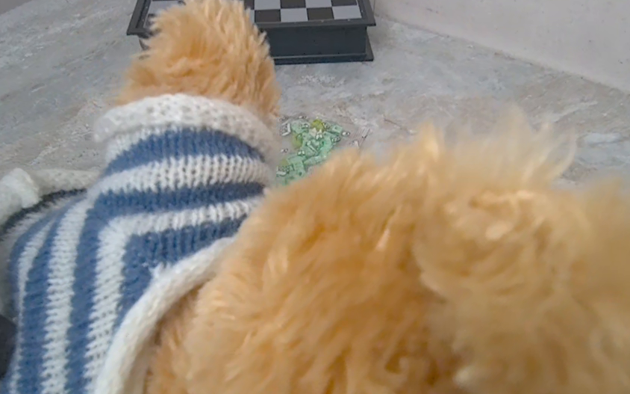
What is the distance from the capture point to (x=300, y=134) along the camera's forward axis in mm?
452

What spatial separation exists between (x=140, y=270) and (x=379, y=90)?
42.7 centimetres

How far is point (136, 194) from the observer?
0.396 feet

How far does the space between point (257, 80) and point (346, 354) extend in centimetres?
9.0

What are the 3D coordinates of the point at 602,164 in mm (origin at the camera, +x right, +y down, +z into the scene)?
(250, -24, 431)

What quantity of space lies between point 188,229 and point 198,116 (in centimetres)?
2.8

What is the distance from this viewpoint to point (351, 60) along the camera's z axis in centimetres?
55.1

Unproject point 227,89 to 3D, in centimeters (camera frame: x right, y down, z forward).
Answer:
(-2.3, -2.5, 13.4)

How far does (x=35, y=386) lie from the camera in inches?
4.73

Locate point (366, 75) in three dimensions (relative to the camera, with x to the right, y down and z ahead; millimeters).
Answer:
(54, -113, 530)

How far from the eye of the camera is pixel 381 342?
67 mm

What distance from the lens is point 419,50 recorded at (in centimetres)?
56.6

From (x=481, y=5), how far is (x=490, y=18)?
0.017 m

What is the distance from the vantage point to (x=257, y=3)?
0.560 meters

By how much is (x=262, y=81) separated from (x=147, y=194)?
4.4cm

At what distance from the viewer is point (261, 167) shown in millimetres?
130

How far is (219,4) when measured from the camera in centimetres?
14.9

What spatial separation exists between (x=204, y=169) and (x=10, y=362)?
6.8 centimetres
